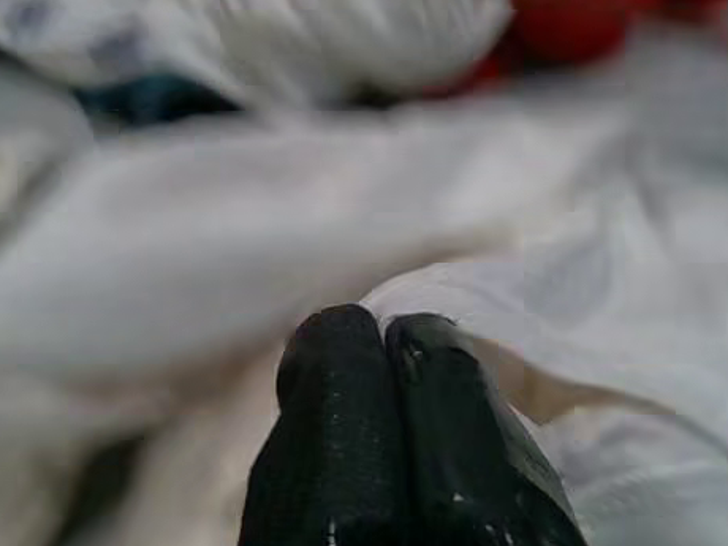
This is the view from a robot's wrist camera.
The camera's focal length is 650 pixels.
depth of the point at [559, 149] relative to the point at [727, 334], how much more
No need to be exact.
=> approximately 0.06 m
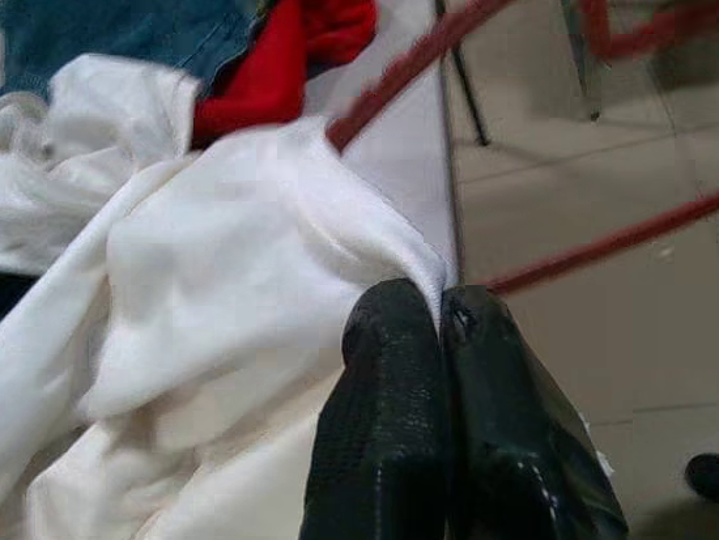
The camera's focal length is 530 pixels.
depth of the point at [658, 403] relative to the point at [184, 58], how much more
No need to be exact.
=> approximately 0.47 m
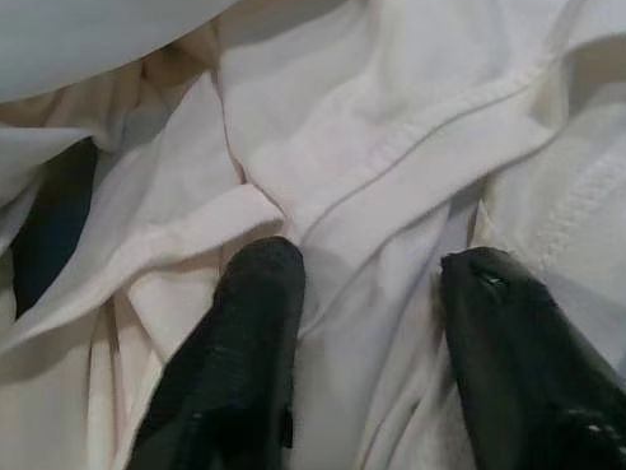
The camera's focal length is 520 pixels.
depth of the point at [120, 158] relative to the point at [543, 111], how much more
No need to be exact.
=> approximately 0.04 m
